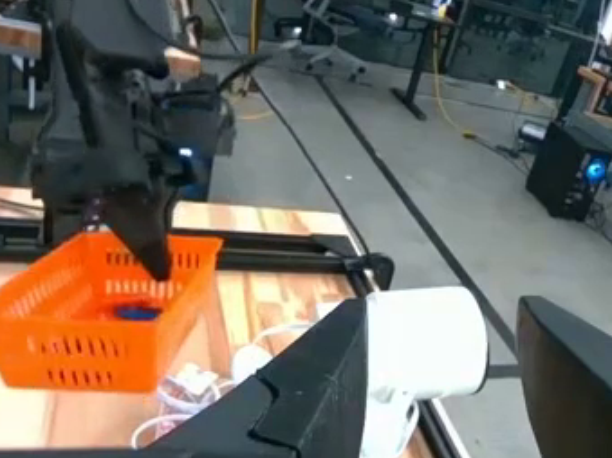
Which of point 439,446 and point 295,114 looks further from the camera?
point 295,114

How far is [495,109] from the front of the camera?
5080 millimetres

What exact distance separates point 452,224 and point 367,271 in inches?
88.13

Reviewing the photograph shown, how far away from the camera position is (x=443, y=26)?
14.002 feet

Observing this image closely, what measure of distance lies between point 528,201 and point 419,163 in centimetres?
71.2

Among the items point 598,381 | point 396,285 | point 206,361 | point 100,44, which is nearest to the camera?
point 598,381

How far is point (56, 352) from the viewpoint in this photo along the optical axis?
1.328 ft

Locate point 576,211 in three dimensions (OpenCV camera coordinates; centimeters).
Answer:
(159.0, -10.2, 326.9)

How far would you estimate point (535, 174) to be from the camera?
3.468 meters

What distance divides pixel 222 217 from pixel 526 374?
84.5 cm

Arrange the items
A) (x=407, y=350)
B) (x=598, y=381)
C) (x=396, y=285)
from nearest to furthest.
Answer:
(x=598, y=381) → (x=407, y=350) → (x=396, y=285)

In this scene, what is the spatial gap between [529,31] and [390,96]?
1.278m

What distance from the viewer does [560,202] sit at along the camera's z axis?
3262 millimetres

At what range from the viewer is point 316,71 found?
4.991 m

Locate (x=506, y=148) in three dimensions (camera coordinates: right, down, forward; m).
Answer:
(1.473, -0.594, 4.174)

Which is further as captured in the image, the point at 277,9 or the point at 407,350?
the point at 277,9

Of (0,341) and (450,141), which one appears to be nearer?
(0,341)

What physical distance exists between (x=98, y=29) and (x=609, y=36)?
3.916 meters

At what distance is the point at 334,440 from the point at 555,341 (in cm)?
3.5

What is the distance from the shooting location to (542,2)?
4.459m

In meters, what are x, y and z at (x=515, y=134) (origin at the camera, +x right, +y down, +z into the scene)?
(1.670, -0.760, 4.517)

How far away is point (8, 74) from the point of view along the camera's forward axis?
269.9 centimetres

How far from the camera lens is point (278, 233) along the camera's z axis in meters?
0.921
